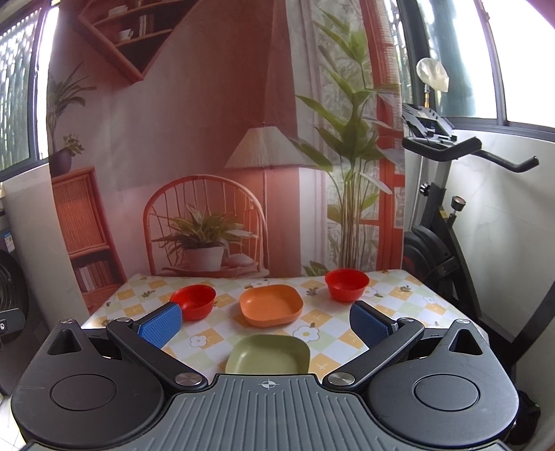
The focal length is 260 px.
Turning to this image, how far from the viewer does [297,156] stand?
768 millimetres

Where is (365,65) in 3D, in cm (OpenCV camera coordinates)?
(33.5, -58.9, 67.1)

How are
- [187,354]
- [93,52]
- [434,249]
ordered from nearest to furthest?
[187,354], [93,52], [434,249]

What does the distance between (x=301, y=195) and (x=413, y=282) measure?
44.4cm

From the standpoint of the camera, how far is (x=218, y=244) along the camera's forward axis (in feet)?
2.856

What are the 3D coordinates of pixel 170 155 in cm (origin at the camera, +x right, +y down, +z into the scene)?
(-28.7, -26.3, 72.2)

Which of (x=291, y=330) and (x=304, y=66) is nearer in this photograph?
(x=291, y=330)

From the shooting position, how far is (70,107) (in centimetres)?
59.7

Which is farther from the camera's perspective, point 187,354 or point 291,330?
point 291,330

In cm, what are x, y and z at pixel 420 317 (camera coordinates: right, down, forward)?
(37.4, 18.0, 52.7)

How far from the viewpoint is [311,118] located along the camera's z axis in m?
0.729

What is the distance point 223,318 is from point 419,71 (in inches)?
56.42

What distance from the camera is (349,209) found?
844mm

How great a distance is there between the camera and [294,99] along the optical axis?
2.298 ft

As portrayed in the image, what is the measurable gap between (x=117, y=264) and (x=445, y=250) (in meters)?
1.191

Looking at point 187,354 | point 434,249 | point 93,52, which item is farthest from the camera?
point 434,249

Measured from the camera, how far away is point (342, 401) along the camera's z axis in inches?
1.91

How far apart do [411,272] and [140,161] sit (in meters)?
1.089

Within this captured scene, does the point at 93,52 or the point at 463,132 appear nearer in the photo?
the point at 93,52

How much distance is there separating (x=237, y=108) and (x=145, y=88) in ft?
0.979

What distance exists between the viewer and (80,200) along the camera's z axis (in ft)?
2.367

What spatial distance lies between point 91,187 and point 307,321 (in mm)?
783

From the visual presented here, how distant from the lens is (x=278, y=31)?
61.1cm
